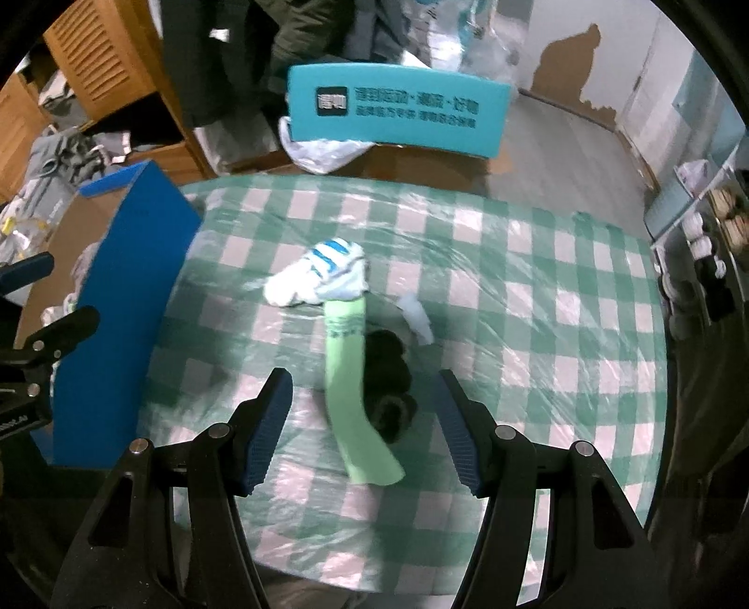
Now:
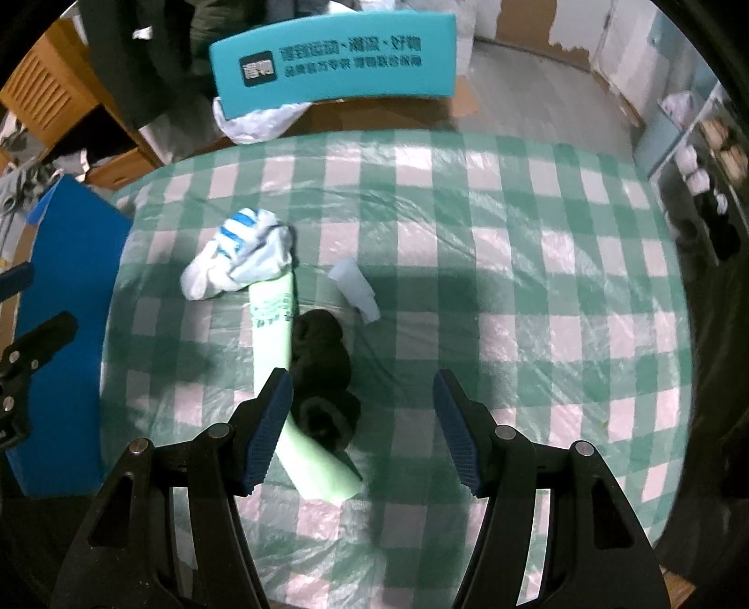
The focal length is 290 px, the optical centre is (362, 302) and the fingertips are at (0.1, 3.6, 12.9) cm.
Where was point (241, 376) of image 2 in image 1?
[309, 377]
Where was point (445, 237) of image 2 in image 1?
[485, 286]
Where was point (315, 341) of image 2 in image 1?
[385, 354]
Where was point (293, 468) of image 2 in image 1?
[350, 456]
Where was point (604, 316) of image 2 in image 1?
[597, 360]
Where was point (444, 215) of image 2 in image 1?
[486, 269]
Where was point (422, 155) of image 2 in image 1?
[475, 217]
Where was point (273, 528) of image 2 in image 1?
[319, 510]
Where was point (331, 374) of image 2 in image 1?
[396, 381]
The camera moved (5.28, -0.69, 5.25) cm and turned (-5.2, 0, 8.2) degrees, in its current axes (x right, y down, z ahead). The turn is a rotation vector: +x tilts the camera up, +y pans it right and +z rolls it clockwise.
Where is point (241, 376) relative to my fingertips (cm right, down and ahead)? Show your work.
Same point in image 1: (309, 377)
Lens distortion: too large to triangulate
Depth ≈ 20.2 cm
Right of the camera ≈ -9.3 cm
Down from the camera ≈ 5.6 cm
Offset = (right, down, depth) - fingertips = (-9.3, 5.6, 20.2) - (0.1, 3.6, 12.9) = (-9.4, 2.0, 7.3) cm
If I closed now, would that point be between the fingertips? no
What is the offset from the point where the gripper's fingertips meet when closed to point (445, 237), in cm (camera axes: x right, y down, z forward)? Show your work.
Same point in image 1: (485, 286)
Lens distortion: too large to triangulate
Depth ≈ 21.1 cm
Right of the camera ≈ 6.4 cm
Down from the camera ≈ -5.0 cm
Offset = (right, down, depth) - fingertips = (6.4, -5.0, 21.1) - (0.1, 3.6, 12.9) = (6.3, -8.6, 8.2) cm
If I closed now, would that point be between the fingertips? no
